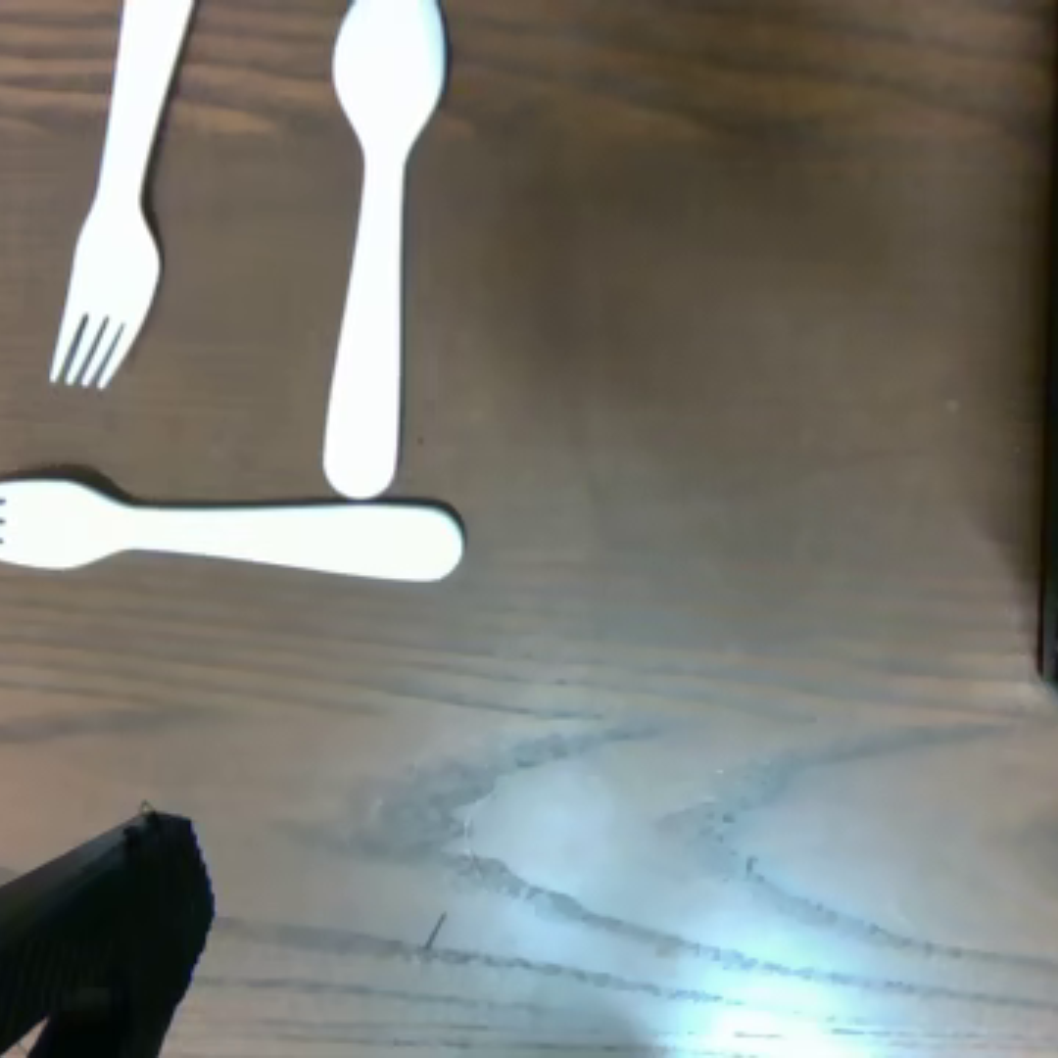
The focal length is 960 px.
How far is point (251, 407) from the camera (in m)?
0.29
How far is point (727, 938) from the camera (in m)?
0.30
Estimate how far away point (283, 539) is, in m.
0.29
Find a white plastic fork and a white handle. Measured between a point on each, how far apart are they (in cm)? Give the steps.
White plastic fork: at (116, 251), depth ≈ 29.3 cm
White handle: at (389, 542), depth ≈ 29.5 cm
Difference in the image plane ≈ 12.3 cm
Depth difference = 29.5 − 29.3 = 0.2 cm
Straight-line distance = √(difference in the image plane² + depth difference²) = √(12.3² + 0.2²) = 12.3 cm
